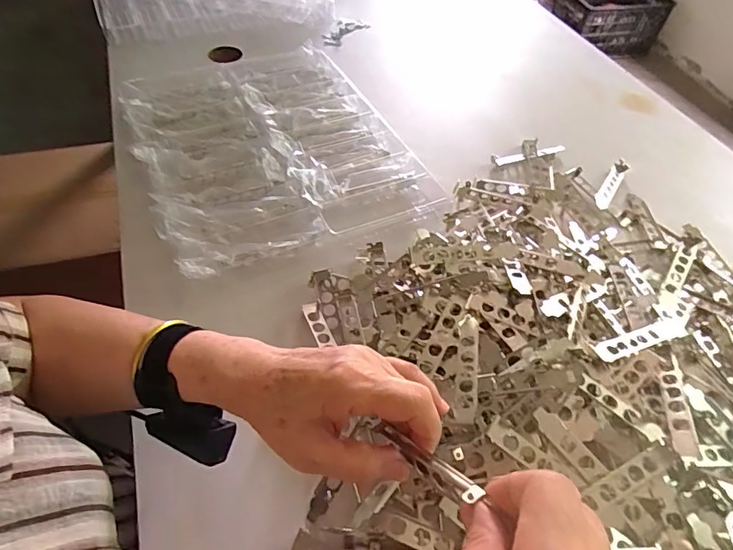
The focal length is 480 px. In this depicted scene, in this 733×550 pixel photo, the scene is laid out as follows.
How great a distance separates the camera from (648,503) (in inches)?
14.90

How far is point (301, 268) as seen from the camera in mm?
559

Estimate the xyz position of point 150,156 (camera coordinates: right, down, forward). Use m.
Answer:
(-0.262, -0.144, 0.587)

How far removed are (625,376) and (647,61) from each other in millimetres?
2521

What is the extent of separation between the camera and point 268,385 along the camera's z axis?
305mm

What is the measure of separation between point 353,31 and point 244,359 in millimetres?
812

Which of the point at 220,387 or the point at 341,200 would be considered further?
the point at 341,200

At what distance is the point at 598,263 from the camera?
57.4 cm

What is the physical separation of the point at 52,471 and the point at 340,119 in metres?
0.571

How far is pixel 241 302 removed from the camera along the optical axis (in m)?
0.537

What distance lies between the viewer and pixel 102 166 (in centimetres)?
95.8

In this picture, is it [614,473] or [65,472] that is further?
[614,473]

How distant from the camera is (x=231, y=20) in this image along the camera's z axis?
2.927ft

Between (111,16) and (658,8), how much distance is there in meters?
2.420

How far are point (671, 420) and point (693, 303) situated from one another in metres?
0.188

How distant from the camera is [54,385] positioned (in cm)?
36.5

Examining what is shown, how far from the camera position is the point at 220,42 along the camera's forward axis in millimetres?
884

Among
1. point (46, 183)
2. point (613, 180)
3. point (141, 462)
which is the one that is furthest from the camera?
point (46, 183)

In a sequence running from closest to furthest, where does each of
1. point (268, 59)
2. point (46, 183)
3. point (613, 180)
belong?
1. point (613, 180)
2. point (268, 59)
3. point (46, 183)

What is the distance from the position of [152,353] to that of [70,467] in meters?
0.090

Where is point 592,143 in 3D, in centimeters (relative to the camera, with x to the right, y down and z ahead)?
(38.2, -22.2, 81.6)

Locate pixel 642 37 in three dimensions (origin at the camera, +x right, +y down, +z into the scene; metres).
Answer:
(1.339, -1.153, 2.342)

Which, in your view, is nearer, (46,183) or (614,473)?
(614,473)
